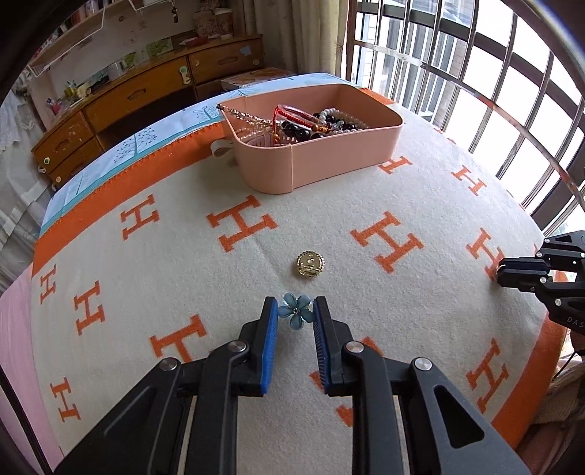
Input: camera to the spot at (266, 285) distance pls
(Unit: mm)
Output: The spot at (266, 285) appears at a camera distance of 153 mm.
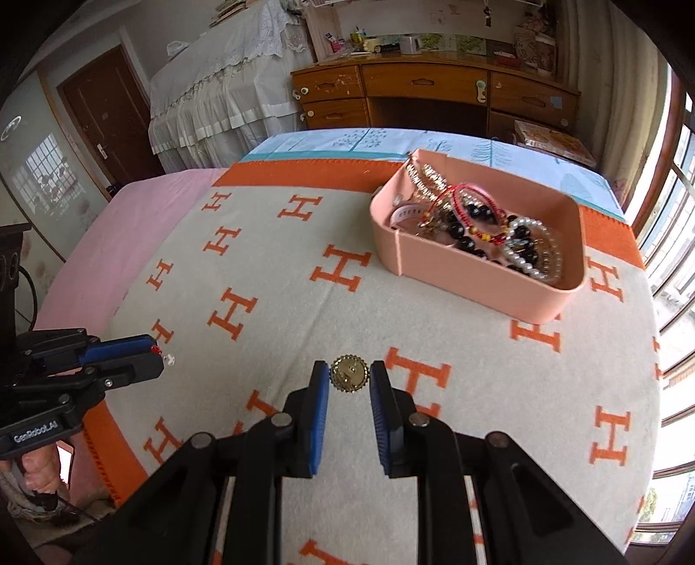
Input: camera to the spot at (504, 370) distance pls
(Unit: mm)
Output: The spot at (504, 370) appears at a camera distance of 158 mm.
